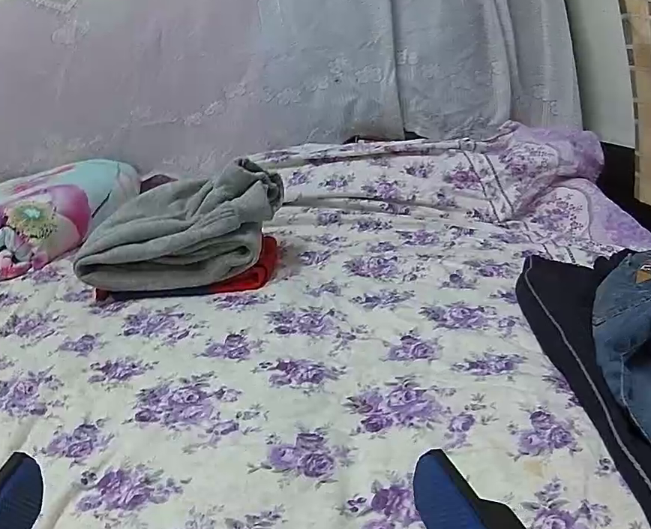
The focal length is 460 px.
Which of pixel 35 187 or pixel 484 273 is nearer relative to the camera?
pixel 484 273

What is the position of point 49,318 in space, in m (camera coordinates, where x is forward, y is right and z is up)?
(0.469, -0.321, -0.058)

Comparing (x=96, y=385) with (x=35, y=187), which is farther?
(x=35, y=187)

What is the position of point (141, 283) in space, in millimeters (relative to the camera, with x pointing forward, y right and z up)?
(502, -210, -19)

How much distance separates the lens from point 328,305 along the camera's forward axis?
0.483 metres

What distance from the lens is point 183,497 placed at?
22.2 cm

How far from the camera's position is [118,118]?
937mm

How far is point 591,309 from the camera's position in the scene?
0.419m

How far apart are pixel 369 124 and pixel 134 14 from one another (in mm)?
567

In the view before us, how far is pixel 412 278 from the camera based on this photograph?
556 millimetres

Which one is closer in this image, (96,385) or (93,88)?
(96,385)

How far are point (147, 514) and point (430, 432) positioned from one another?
0.601 feet

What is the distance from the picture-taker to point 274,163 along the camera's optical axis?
2.979ft

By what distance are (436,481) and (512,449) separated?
0.195 m

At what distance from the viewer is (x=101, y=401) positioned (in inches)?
12.51

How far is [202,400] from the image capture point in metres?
0.320

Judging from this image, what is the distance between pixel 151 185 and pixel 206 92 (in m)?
0.252
